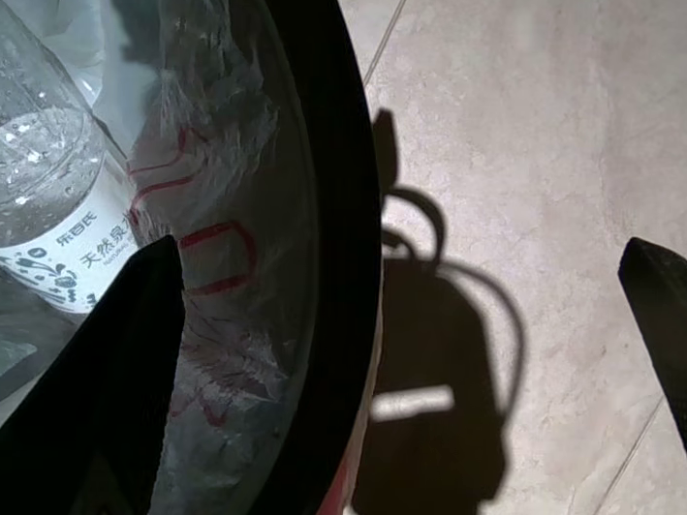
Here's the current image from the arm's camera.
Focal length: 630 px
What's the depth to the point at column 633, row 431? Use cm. About 46.4 cm
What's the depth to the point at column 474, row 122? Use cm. About 40.1 cm
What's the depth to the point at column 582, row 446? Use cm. About 46.1 cm
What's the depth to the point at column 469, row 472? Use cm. About 45.4 cm
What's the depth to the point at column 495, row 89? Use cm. About 39.8 cm
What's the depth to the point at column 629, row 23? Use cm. About 39.9 cm
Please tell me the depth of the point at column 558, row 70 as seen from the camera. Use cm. About 40.0 cm
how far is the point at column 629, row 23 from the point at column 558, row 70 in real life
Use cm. About 5.5 cm
